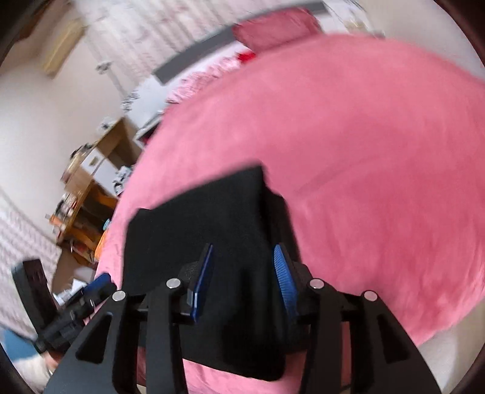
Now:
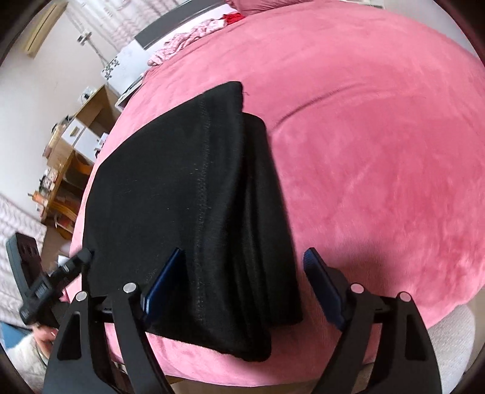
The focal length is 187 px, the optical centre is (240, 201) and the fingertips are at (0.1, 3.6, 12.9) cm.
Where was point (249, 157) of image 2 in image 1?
[274, 230]
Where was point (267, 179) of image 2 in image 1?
[288, 246]
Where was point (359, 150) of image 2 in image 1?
[361, 222]
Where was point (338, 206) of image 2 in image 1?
[342, 269]
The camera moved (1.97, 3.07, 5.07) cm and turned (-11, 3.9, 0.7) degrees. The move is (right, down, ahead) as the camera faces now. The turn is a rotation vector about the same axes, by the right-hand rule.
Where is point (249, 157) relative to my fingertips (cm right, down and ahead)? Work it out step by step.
In image 1: (274, 230)
Lens distortion: too large to triangulate
Depth ≈ 15.6 cm
Right of the camera = (x − centre x) × depth / focal length = (249 − 240) × 15.6 / 187 = 0.8 cm
Down from the camera = (y − centre y) × depth / focal length = (157 − 201) × 15.6 / 187 = -3.7 cm
From the fingertips = (right, down, depth) − fingertips = (0.8, -3.7, 15.6) − (0.1, 3.6, 12.9) = (0.7, -7.3, 2.7) cm
If I closed now, would that point be between the fingertips? no
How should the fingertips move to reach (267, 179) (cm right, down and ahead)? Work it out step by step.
In image 1: (288, 246)
Lens distortion: too large to triangulate
Depth ≈ 14.8 cm
Right of the camera = (x − centre x) × depth / focal length = (267 − 240) × 14.8 / 187 = 2.1 cm
Down from the camera = (y − centre y) × depth / focal length = (179 − 201) × 14.8 / 187 = -1.7 cm
From the fingertips = (right, down, depth) − fingertips = (2.1, -1.7, 14.8) − (0.1, 3.6, 12.9) = (2.0, -5.3, 1.9) cm
If I closed now, would that point be between the fingertips? no
